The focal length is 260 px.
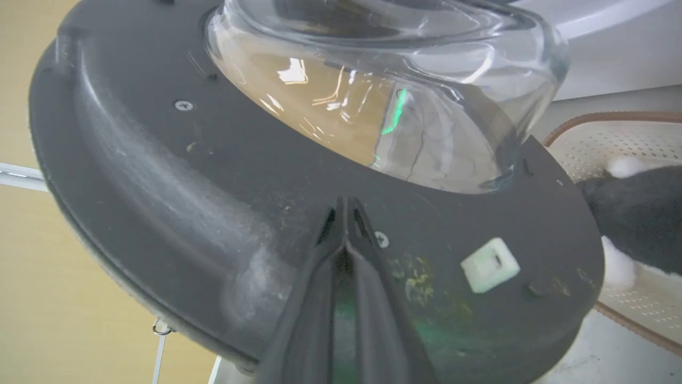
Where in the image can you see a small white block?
(489,265)

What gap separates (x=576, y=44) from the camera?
337 millimetres

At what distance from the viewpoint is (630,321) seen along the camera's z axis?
0.276 meters

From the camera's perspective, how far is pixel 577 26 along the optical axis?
309mm

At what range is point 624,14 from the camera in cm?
26.7

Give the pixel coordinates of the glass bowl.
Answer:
[373,80]

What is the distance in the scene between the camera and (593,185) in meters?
0.372

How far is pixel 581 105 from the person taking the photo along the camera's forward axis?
485 mm

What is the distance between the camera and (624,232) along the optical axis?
1.049ft

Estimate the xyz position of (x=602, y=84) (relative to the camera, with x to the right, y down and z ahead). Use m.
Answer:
(0.437, -0.176, 0.420)

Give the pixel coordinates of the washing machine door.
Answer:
(159,160)

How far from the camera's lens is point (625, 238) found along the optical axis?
32.1 centimetres
